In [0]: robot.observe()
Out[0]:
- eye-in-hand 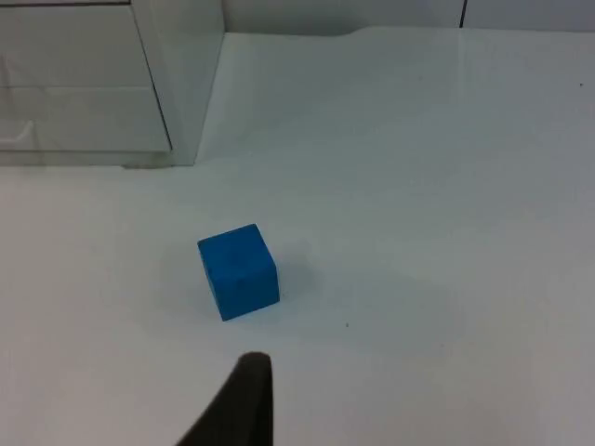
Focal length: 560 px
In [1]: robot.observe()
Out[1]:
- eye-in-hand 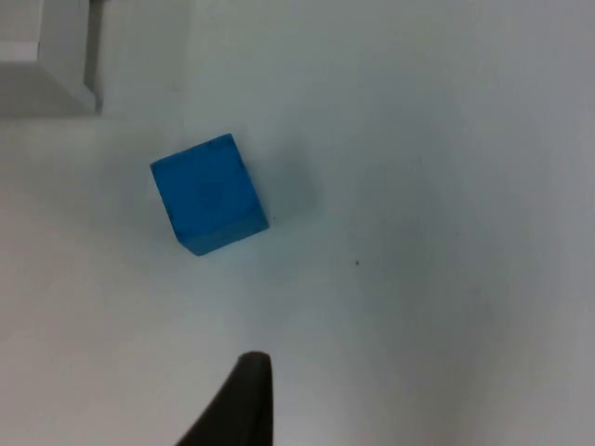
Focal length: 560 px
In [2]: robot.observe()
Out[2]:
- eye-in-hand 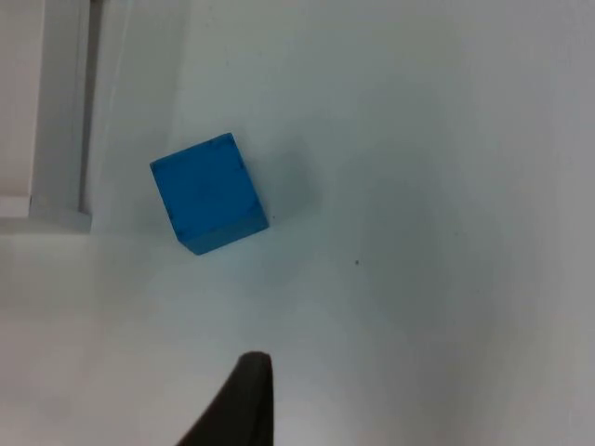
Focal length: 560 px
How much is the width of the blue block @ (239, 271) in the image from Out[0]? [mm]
51 millimetres
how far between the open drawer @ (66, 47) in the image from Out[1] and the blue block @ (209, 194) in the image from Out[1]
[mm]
136 millimetres
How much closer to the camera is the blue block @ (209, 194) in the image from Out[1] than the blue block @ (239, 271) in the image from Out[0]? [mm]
110 millimetres
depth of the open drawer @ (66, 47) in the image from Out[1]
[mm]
349 millimetres
